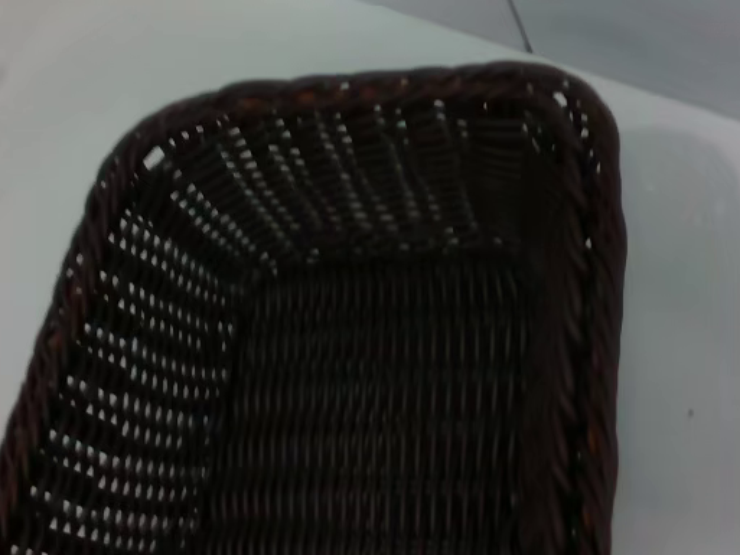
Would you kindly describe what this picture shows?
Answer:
A dark brown woven basket with a braided rim sits empty on a pale, smooth surface, seen from above.
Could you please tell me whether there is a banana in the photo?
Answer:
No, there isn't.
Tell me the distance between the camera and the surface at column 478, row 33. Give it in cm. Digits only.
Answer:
43.0
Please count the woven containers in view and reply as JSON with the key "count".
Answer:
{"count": 1}
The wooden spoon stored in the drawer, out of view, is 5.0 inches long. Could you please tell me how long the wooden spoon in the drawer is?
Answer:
5.0 inches
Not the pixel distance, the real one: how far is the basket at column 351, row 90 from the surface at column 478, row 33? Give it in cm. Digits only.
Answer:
13.3
